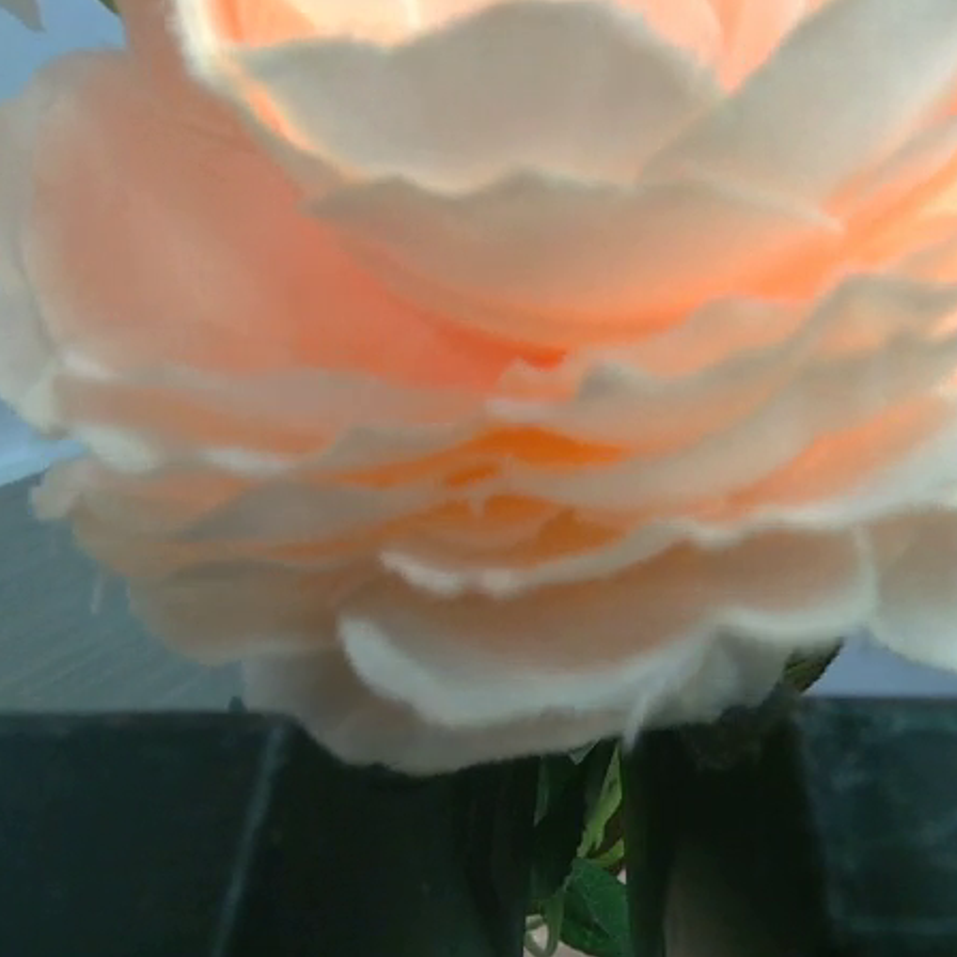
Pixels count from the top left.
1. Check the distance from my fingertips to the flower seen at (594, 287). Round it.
8 cm
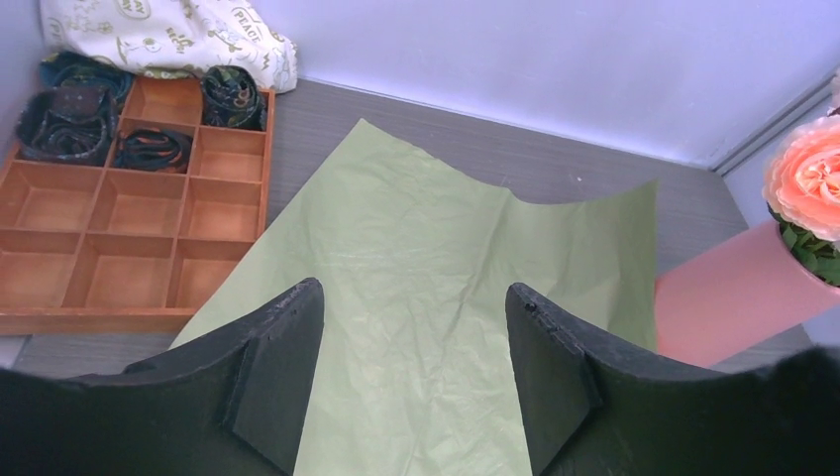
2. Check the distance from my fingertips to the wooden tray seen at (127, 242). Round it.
43 cm
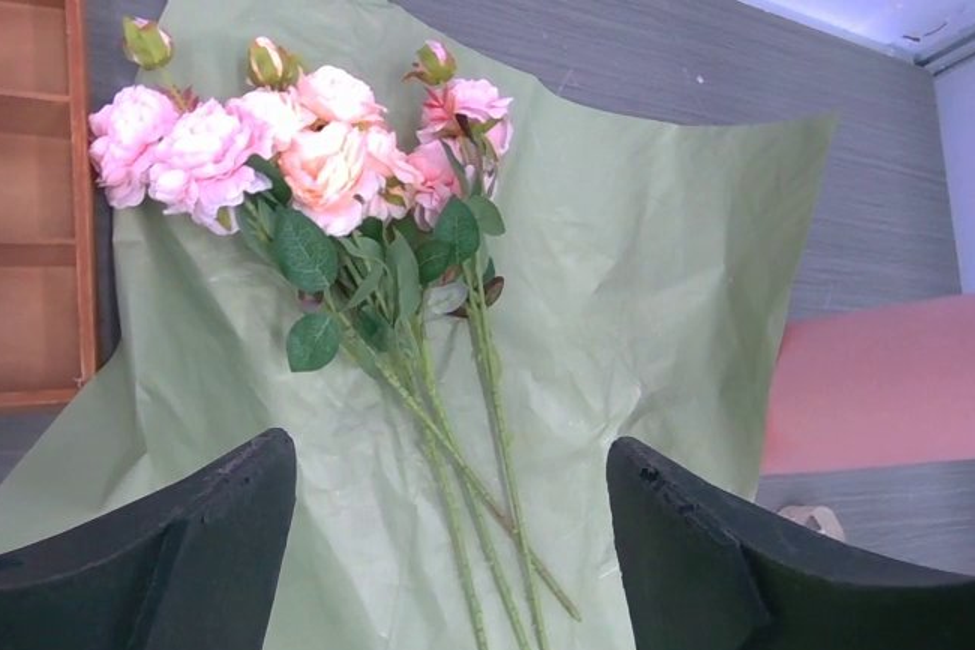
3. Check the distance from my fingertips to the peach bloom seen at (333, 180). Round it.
27 cm
